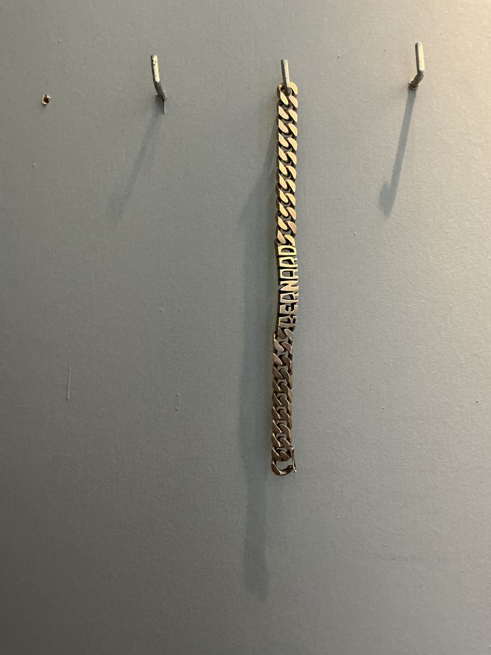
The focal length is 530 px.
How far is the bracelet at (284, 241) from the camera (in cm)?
28.8
